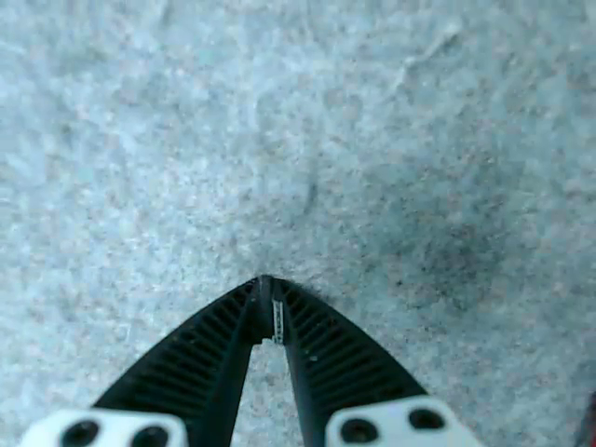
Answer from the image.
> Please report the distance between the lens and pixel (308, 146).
About 12.5cm from the camera.
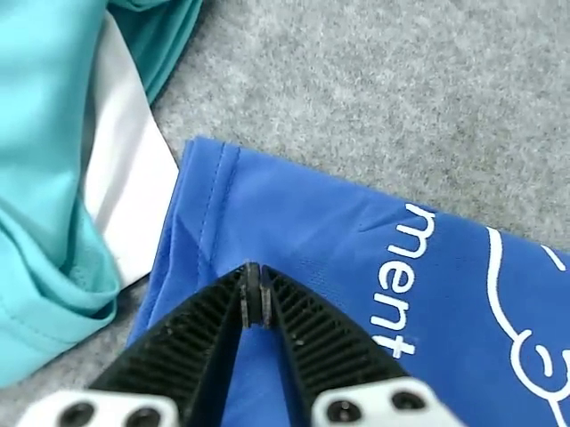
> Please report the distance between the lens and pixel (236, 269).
About 12.6cm from the camera.
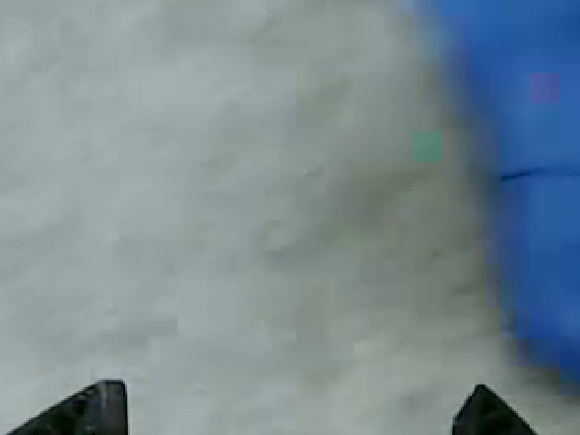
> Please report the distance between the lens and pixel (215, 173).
About 19.1cm from the camera.
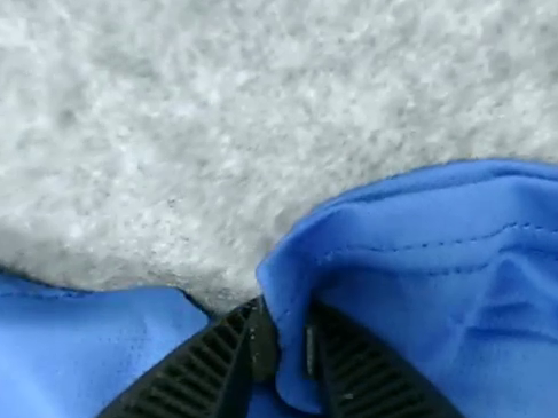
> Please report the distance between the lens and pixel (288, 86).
About 12.8cm from the camera.
